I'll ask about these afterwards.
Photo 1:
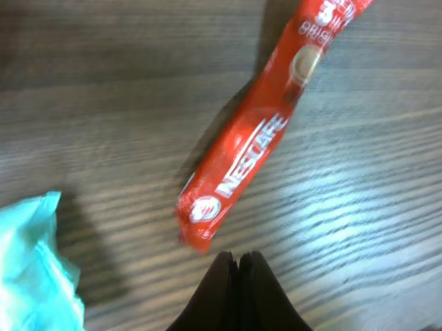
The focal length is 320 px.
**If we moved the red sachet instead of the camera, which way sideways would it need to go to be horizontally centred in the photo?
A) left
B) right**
A

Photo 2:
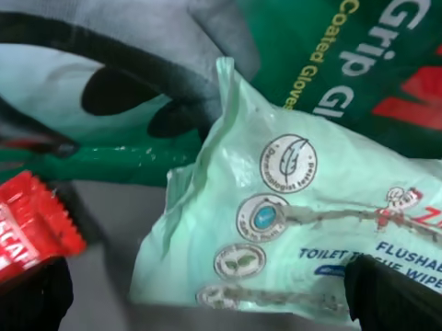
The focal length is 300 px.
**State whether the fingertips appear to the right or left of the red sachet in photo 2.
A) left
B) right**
B

